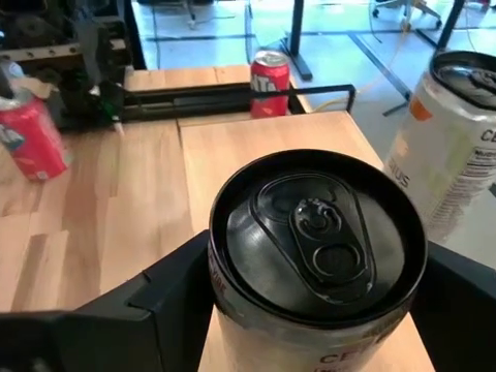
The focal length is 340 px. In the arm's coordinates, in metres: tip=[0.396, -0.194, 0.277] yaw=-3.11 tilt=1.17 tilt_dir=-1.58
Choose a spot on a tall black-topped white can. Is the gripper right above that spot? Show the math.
Tall black-topped white can: at (313, 257)
Where the gripper would land: (315, 242)
Offset right in the picture ≈ -0.006 m
Offset up in the picture ≈ -0.021 m
Picture right, in the arm's axes = (cos(yaw), sin(yaw)) = (cos(-3.11), sin(-3.11)) = (-1.000, -0.032)
Picture up, in the arm's axes = (-sin(yaw), cos(yaw)) = (0.032, -1.000)
Move = offset right × picture right + offset up × picture up = -0.006 × (-1.000, -0.032) + (-0.021) × (0.032, -1.000) = (0.005, 0.021) m
Target = tip + move = (0.396, -0.194) + (0.005, 0.021) = (0.401, -0.173) m
Distance to move = √(0.005² + 0.021²) = 0.022 m
Lined up (within 0.02 m)? 0.022 ≥ 0.02, so no
